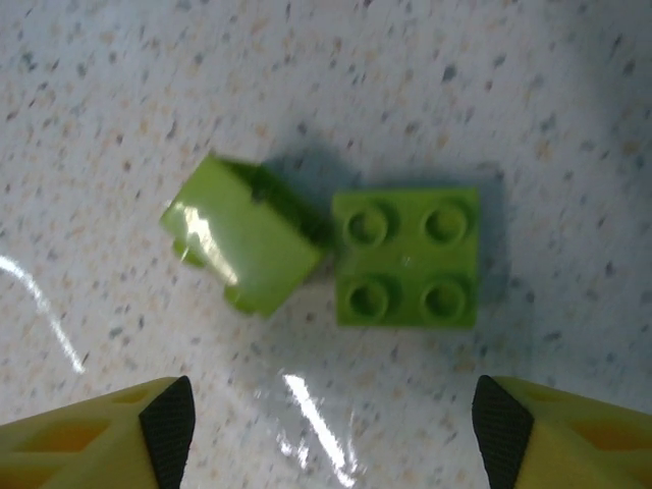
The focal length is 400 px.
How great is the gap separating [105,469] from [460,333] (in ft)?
0.280

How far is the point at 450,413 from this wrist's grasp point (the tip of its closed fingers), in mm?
40

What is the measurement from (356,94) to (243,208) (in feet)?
0.151

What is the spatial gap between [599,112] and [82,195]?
145 mm

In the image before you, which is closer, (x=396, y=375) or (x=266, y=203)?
(x=266, y=203)

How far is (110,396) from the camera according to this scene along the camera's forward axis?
0.079 meters

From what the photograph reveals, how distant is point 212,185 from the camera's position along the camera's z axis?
8.2 centimetres

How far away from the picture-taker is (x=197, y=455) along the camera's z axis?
128mm

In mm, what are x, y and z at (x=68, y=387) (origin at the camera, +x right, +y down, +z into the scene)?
(-87, 47, 133)

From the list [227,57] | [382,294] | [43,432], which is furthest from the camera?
[227,57]

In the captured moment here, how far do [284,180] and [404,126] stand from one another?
0.035m

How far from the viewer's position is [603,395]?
104mm

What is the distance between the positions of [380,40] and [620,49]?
0.184ft

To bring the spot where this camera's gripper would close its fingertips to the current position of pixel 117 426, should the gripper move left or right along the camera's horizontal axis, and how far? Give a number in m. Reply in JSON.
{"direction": "left", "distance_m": 0.037}

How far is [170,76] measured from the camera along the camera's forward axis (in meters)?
0.112

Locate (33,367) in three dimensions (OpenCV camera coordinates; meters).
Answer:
(-0.101, 0.041, 0.135)

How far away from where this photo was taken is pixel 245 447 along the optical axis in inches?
4.90

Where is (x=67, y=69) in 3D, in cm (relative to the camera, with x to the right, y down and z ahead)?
(-7.7, -5.3, 11.7)

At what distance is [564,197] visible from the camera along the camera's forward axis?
0.099 meters

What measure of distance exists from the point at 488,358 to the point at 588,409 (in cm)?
3.7

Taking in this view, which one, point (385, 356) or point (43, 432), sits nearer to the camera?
point (43, 432)

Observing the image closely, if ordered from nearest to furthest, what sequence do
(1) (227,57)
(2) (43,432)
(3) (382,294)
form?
1. (2) (43,432)
2. (3) (382,294)
3. (1) (227,57)

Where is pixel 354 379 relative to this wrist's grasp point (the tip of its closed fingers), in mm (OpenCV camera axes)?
(6, 3, 22)

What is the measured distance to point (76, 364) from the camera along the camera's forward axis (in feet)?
0.431

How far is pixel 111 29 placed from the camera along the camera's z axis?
0.113 meters

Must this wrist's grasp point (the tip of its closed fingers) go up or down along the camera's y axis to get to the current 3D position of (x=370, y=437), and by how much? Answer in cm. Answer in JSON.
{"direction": "down", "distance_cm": 2.1}
